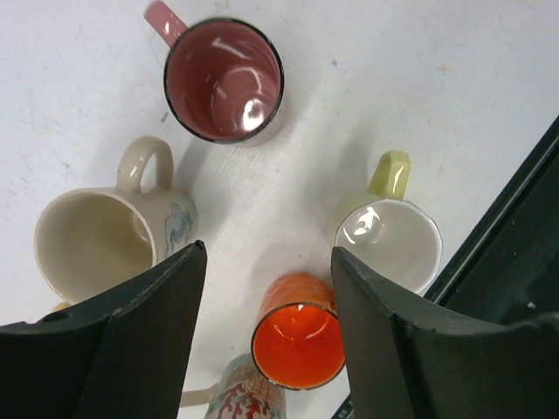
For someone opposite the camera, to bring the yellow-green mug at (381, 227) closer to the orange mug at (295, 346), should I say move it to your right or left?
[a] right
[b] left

a

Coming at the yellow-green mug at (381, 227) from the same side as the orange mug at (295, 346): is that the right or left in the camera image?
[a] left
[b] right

a

